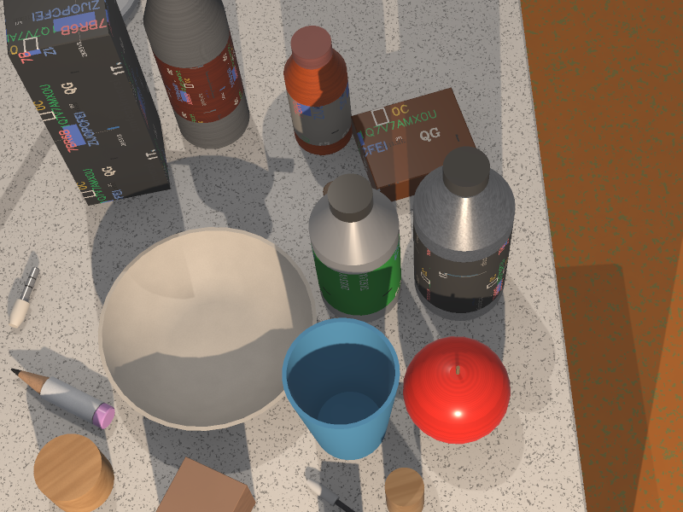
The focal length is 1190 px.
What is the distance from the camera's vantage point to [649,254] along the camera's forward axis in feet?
6.360

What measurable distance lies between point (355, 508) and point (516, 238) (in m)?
0.245

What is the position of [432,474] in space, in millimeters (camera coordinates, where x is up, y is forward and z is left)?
(-156, 844, -65)

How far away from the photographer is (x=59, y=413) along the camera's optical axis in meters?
0.882

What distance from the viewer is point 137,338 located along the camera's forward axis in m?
0.891

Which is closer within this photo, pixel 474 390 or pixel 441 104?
pixel 474 390

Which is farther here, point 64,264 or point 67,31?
point 64,264

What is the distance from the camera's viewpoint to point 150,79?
3.310 ft

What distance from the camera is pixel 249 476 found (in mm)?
852

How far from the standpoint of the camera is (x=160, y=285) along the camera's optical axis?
906 millimetres

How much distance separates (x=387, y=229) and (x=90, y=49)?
231 mm

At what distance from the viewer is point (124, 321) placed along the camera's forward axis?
88.8cm

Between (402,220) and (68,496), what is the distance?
12.89 inches

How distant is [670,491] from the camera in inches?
69.58

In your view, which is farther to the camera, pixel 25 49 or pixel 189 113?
pixel 189 113

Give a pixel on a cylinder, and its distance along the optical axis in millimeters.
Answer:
(405, 491), 799 millimeters

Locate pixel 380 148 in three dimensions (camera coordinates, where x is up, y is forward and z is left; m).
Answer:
(0.085, 0.932, -0.031)

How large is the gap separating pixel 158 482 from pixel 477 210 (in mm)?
304
